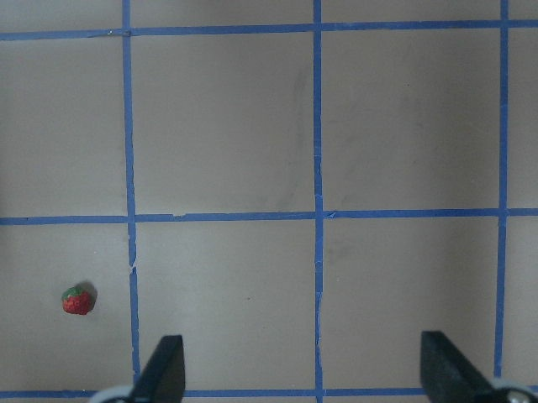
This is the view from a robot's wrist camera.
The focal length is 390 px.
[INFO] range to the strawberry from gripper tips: 417 mm
